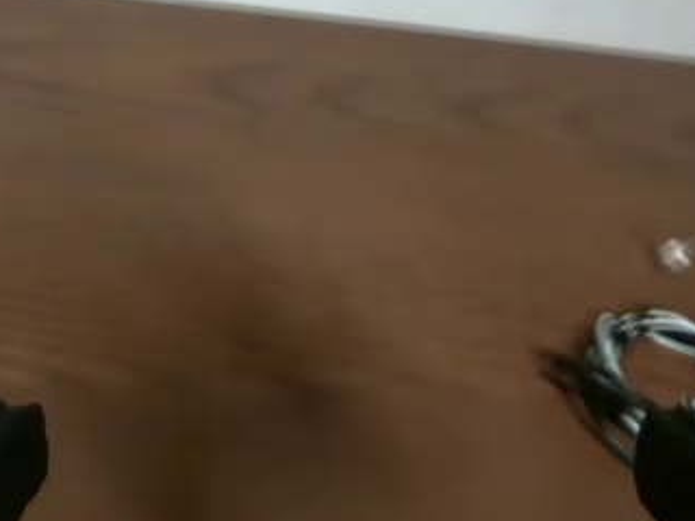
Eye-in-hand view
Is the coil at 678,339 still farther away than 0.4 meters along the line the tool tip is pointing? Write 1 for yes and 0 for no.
0
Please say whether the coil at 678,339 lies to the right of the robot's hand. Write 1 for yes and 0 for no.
1
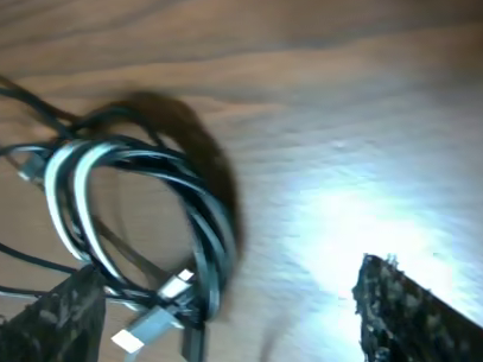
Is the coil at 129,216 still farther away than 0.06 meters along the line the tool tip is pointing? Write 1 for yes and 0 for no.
1
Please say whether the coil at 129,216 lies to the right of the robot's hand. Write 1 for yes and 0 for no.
0
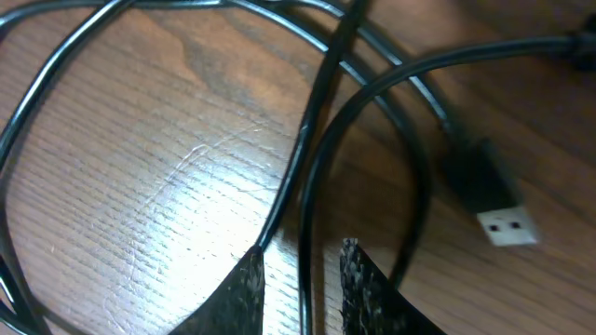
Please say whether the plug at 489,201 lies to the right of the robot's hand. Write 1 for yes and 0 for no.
1
